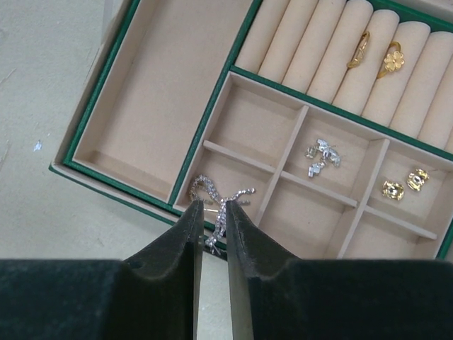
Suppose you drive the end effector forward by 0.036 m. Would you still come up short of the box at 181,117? yep
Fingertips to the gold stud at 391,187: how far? about 11 cm
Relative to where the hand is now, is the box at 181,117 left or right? left
